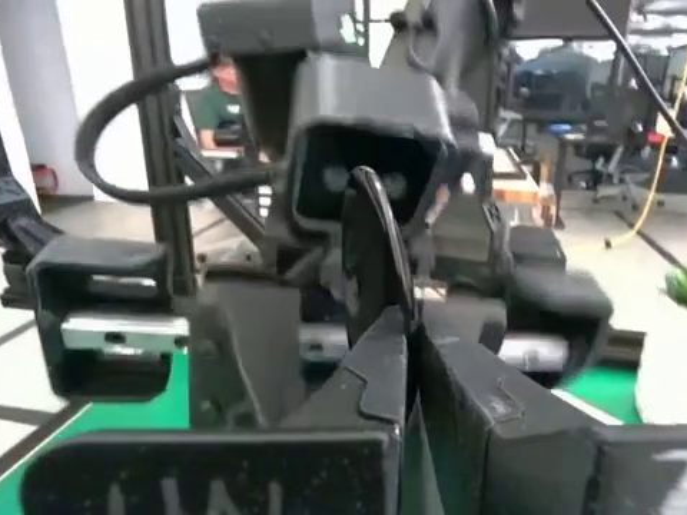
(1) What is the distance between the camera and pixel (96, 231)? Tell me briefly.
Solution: The distance from the camera to pixel (96, 231) is 11.6 ft.
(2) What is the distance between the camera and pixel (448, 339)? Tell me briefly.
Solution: The distance from the camera to pixel (448, 339) is 0.3 ft.
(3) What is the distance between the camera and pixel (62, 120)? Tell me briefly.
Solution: The distance from the camera to pixel (62, 120) is 13.7 ft.
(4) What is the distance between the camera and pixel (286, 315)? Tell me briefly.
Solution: The distance from the camera to pixel (286, 315) is 0.4 ft.
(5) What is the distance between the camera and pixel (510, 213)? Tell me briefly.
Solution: The distance from the camera to pixel (510, 213) is 4.8 ft.
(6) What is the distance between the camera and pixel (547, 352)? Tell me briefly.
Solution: The distance from the camera to pixel (547, 352) is 0.5 ft.
